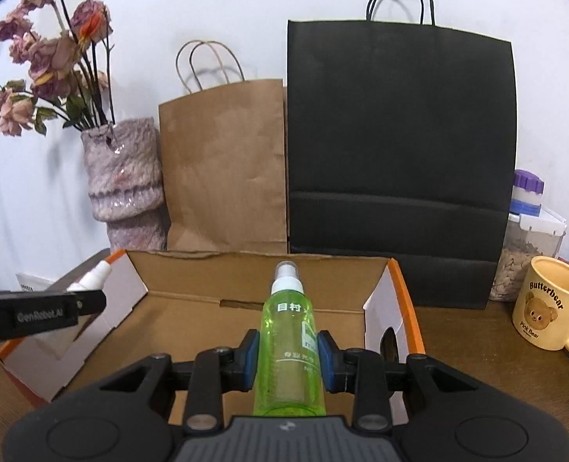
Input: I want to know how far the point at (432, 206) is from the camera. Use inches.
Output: 11.1 inches.
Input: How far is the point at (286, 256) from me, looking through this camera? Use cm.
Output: 30.2 centimeters.
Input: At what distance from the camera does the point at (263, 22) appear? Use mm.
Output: 353 millimeters.
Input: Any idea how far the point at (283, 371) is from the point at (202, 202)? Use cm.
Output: 33.6 centimeters.
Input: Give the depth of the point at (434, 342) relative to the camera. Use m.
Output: 0.254 meters.
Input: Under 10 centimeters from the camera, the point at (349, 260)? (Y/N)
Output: N.
